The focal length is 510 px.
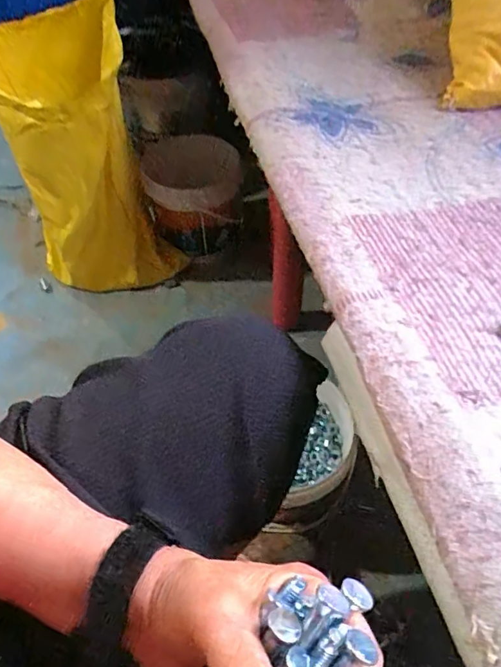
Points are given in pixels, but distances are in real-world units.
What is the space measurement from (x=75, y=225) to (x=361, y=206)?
70.7cm

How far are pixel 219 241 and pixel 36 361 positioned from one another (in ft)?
1.485

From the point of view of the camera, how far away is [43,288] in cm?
108.0

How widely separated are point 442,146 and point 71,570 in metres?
0.474

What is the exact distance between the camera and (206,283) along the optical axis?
109.1 cm

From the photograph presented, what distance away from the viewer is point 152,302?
1092 millimetres

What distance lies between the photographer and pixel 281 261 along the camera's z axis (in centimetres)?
107.1

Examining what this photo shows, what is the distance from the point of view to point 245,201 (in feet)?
3.529

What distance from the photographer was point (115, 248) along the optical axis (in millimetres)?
1058

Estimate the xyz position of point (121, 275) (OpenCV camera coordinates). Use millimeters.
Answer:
(-274, -120, 1088)

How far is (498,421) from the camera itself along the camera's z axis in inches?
11.69

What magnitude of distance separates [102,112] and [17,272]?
454 millimetres

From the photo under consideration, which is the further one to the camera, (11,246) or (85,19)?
(11,246)

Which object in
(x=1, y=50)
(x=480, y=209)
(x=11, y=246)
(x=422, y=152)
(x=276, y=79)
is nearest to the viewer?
(x=480, y=209)

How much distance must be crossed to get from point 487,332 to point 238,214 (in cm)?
79.5

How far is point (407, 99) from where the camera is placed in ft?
1.840

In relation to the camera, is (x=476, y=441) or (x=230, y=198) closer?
(x=476, y=441)

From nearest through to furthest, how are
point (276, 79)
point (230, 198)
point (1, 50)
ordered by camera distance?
1. point (276, 79)
2. point (1, 50)
3. point (230, 198)

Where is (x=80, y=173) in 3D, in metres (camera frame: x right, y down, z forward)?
(-0.304, -0.282, 0.933)

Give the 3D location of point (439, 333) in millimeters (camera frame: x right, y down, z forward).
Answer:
(125, 1, 340)

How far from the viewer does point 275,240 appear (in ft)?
3.440

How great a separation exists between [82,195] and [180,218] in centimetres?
20.2

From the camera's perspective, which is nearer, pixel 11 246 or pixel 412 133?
pixel 412 133
